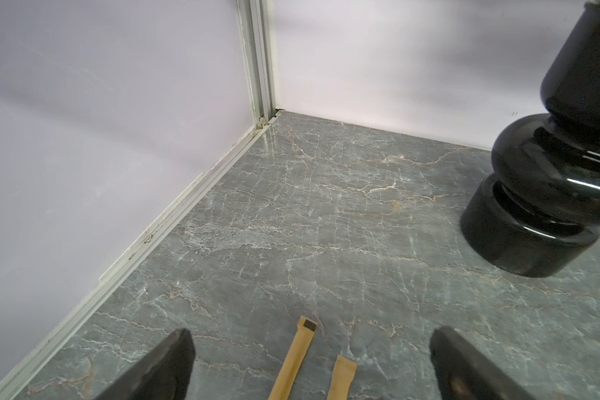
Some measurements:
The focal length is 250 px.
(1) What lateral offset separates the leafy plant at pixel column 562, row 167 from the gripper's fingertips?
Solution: right by 17.6cm
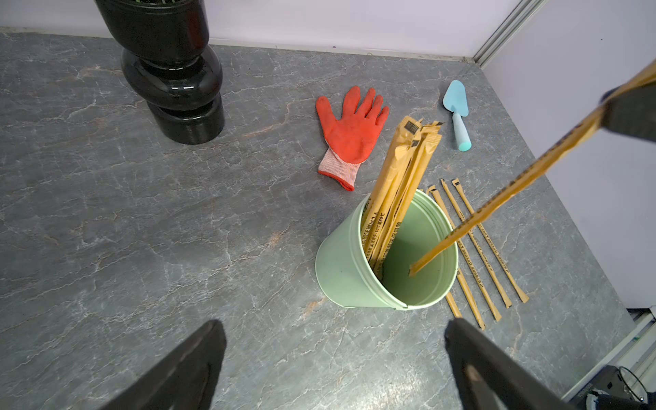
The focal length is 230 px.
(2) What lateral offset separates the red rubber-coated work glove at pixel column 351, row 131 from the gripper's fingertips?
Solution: right by 3.9cm
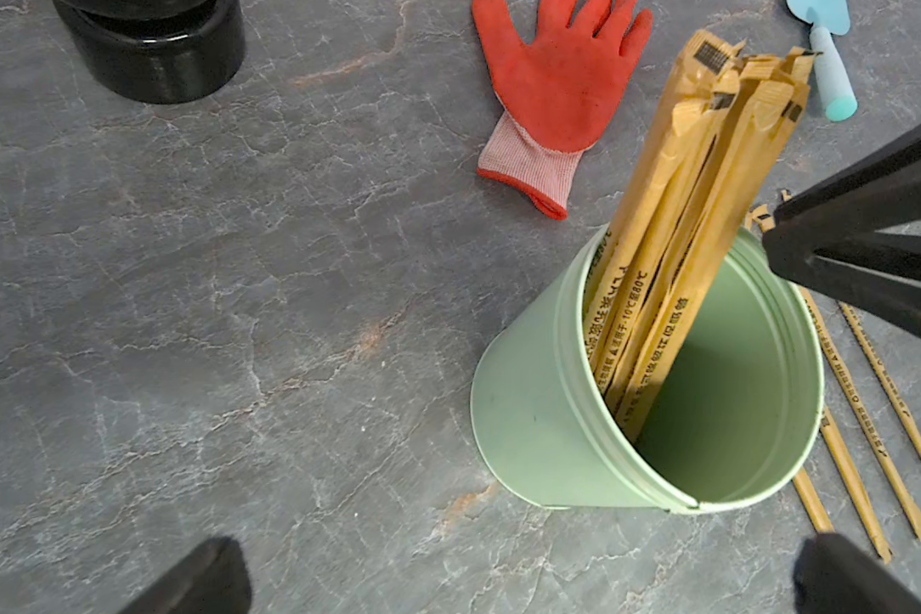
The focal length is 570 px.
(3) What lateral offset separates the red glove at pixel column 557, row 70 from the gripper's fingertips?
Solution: right by 3.6cm
